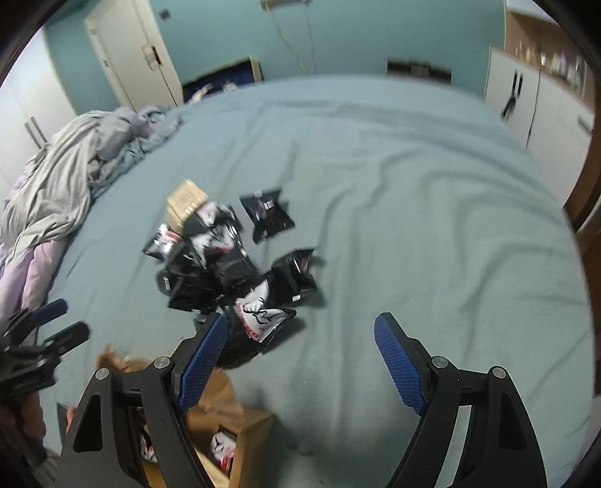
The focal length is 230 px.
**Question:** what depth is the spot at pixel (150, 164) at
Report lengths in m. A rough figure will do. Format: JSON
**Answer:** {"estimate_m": 0.49}

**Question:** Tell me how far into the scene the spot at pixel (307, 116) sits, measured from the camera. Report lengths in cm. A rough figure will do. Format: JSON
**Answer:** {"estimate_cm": 45}

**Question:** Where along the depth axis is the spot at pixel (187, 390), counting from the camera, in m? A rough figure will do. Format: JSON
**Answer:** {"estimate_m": 0.06}

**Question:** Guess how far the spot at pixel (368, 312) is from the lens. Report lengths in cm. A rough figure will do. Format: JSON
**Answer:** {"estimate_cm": 21}

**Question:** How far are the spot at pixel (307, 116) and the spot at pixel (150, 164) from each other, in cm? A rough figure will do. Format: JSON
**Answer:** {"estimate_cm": 42}

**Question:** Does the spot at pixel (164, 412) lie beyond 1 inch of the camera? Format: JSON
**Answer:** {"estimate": true}

